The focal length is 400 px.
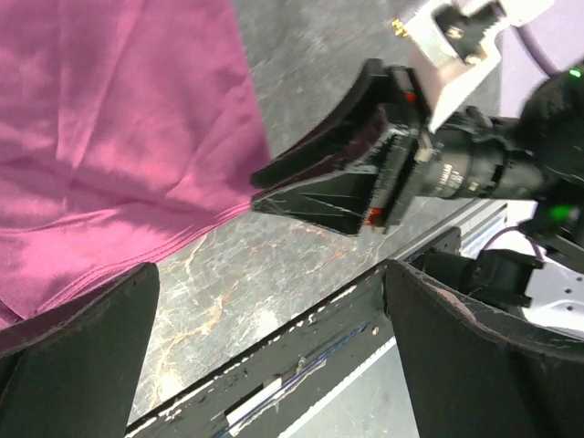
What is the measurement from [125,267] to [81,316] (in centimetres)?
20.6

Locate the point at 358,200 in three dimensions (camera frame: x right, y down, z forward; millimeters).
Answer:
(44, -13, 268)

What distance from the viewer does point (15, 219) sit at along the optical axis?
0.23 meters

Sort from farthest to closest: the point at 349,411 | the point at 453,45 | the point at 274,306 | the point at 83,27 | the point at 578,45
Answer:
the point at 578,45
the point at 349,411
the point at 274,306
the point at 83,27
the point at 453,45

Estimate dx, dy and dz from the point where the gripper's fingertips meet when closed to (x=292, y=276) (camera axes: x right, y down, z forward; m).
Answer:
(0.008, 0.040, 0.255)

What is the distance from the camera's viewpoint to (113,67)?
0.26 meters

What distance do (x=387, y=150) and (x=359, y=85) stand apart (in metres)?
0.06

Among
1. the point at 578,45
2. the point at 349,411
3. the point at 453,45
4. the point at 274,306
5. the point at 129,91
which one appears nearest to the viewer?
the point at 453,45

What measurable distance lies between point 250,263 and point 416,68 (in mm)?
217

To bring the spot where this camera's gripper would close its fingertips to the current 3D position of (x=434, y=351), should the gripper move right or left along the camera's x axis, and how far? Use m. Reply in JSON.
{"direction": "right", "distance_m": 0.046}

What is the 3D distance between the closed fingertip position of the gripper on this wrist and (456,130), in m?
0.17

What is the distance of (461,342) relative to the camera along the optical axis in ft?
0.29

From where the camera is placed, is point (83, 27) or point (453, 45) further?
point (83, 27)

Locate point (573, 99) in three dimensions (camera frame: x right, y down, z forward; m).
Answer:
(0.139, -0.059, 0.199)

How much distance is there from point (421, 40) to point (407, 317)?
13.6 cm

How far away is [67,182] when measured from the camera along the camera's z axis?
247 millimetres

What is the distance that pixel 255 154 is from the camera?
0.34 meters

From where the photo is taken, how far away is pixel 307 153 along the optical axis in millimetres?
281

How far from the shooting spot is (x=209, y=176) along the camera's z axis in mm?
319

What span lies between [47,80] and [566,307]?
50.9 cm

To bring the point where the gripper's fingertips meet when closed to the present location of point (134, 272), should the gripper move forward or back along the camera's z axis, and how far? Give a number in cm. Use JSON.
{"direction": "back", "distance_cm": 2.3}

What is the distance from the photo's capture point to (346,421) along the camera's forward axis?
0.51 m

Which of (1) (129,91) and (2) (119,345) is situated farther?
(1) (129,91)

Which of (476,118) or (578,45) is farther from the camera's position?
(578,45)

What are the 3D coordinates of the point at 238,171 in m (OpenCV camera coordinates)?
(-0.046, -0.041, 0.337)

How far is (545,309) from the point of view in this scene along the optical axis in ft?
1.42

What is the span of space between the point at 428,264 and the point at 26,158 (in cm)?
48.5
